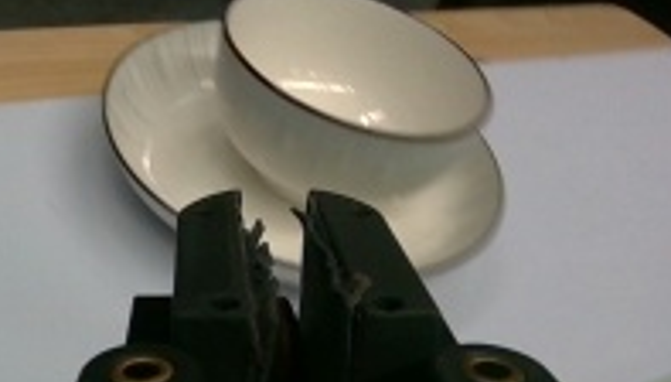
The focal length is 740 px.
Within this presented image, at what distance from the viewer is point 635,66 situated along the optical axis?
1.909ft

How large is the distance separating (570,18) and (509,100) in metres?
0.22

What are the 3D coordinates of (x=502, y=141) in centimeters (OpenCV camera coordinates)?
(9.1, -2.7, 44.3)

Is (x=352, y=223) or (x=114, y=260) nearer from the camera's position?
(x=352, y=223)

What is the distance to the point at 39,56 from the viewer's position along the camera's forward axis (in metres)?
0.40

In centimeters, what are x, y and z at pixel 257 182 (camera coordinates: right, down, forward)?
(-3.6, -0.4, 33.5)

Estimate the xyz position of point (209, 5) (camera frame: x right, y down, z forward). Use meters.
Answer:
(-0.311, -0.451, 1.802)

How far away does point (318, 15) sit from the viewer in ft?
1.16

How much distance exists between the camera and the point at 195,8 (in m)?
1.77

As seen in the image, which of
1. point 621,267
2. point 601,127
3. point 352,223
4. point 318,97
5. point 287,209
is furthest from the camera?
point 601,127

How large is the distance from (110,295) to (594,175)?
11.44 inches

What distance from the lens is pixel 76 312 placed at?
257mm

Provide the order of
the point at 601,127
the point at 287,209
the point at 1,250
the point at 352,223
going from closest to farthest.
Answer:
the point at 352,223
the point at 1,250
the point at 287,209
the point at 601,127

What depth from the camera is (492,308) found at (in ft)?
1.09

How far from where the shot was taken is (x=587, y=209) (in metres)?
0.41

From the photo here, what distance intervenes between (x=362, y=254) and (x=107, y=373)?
3.7 centimetres

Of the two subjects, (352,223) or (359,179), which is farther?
(359,179)

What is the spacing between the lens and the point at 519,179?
0.42 meters

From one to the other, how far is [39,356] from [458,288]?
7.15 inches

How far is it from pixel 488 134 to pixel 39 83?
0.830ft

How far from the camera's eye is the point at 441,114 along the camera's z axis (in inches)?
13.22

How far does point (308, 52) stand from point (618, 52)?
32.4 centimetres
